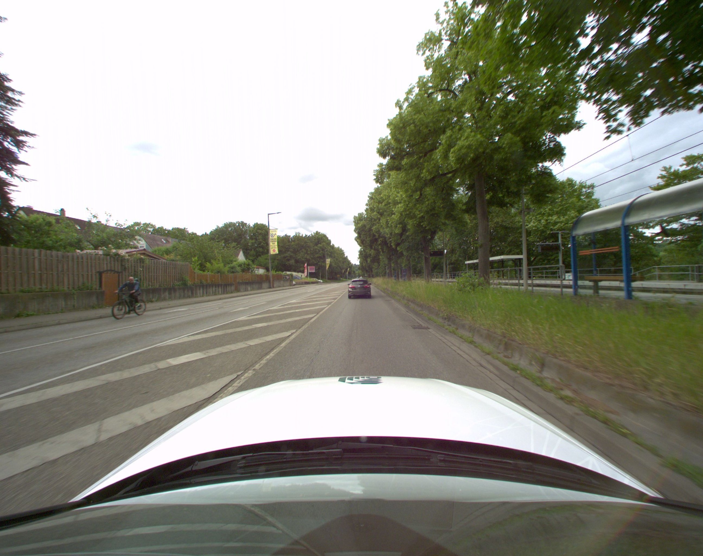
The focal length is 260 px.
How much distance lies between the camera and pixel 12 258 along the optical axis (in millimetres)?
10514

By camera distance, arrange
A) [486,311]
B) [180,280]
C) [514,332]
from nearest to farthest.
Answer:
[514,332] < [486,311] < [180,280]

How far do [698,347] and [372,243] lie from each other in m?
27.0

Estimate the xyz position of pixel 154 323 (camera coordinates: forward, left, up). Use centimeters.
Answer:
(948, 728, -168)

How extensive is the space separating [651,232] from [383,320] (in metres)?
30.6

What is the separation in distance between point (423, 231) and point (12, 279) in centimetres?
1944

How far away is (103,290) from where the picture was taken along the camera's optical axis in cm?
1403

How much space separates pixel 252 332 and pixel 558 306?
738 cm

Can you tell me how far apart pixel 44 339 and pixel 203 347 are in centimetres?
511

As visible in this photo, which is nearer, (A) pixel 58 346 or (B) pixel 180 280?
(A) pixel 58 346

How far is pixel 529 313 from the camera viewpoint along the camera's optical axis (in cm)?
461

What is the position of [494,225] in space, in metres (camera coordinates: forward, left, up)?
(33.16, -17.36, 6.36)

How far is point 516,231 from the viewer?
107 ft

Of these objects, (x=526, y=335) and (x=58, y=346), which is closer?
(x=526, y=335)

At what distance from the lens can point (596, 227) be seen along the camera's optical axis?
6.96m

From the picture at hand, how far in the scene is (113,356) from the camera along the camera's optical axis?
5.25m

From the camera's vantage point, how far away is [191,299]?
19.6 m

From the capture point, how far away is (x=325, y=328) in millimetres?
8006

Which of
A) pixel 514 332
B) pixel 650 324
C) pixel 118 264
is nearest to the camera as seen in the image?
pixel 650 324

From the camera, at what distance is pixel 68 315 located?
1128 centimetres

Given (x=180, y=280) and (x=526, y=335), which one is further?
(x=180, y=280)

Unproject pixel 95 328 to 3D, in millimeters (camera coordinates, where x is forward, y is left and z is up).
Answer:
(8692, 8621, -1700)

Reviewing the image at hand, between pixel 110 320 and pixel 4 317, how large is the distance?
11.8 ft
